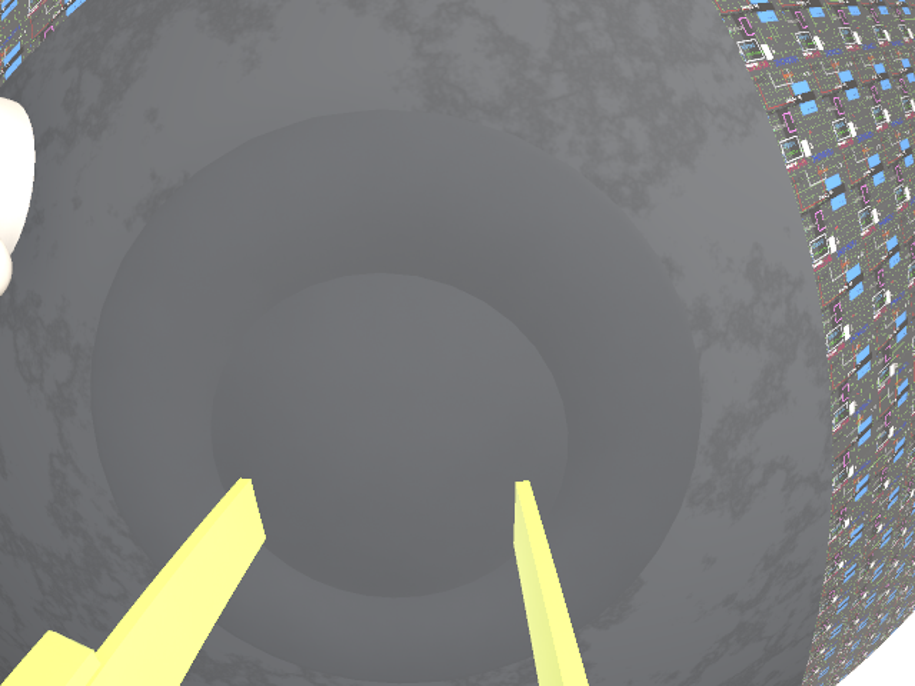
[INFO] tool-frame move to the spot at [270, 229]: 3.3 cm left; 8.8 cm up; 1.4 cm forward
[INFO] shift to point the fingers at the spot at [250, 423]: 5.0 cm left; 2.2 cm up
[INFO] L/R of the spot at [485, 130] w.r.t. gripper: right
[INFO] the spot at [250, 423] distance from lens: 14.5 cm
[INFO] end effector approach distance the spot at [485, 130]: 1.3 cm
